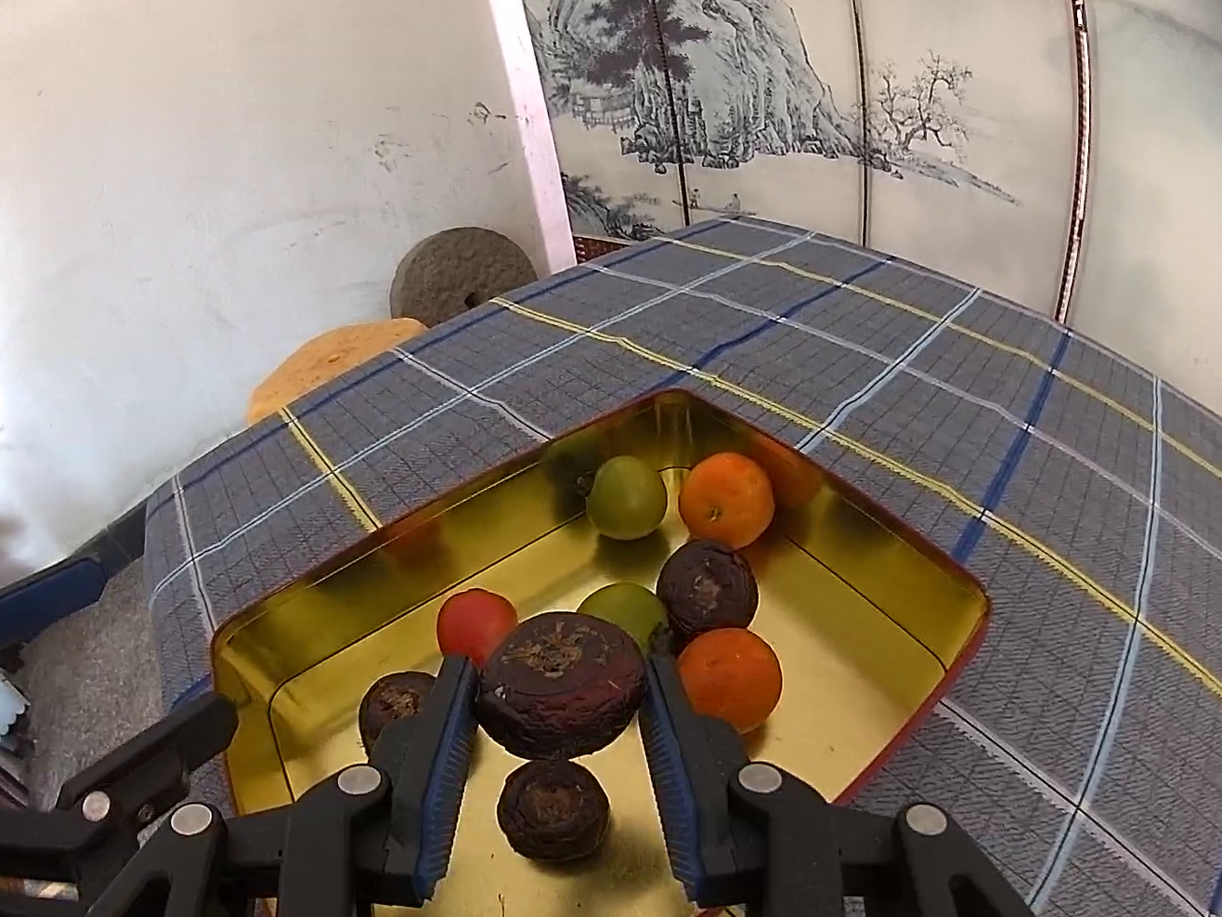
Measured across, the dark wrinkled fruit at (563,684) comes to 0.031 m.
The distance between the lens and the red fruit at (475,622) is 0.206 m.
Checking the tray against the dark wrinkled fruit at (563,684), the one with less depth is the dark wrinkled fruit.
